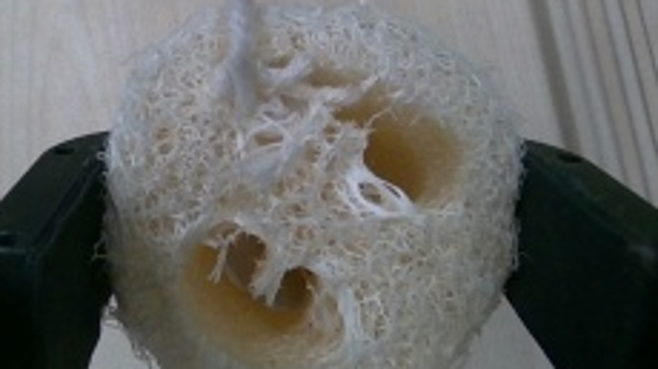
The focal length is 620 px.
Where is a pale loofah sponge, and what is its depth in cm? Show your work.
Pixel: (316, 141)
Edges: (110, 195), (512, 223)
Size in pixels = √((512 − 110)² + (223 − 195)²) = 403 px
True size ≈ 4.8 cm
Distance from the camera = focal length × true size / size in pixels = 620 × 4.8 / 403 = 7.4 cm
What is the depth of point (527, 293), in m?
0.083
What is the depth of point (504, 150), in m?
0.073
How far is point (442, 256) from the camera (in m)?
0.071
